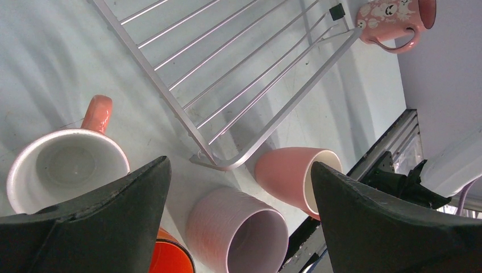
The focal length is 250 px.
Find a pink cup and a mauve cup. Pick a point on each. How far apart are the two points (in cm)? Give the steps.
Pink cup: at (283, 165), depth ≈ 31.7 cm
Mauve cup: at (246, 244), depth ≈ 33.8 cm
Difference in the image plane ≈ 12.2 cm
Depth difference = 33.8 - 31.7 = 2.1 cm
Total distance = √(difference in the image plane² + depth difference²) = √(12.2² + 2.1²) = 12.4 cm
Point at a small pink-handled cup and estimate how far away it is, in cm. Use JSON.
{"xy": [73, 161], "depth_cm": 22.7}
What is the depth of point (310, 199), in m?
0.320
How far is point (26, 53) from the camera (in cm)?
21.2
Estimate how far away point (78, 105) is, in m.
0.235
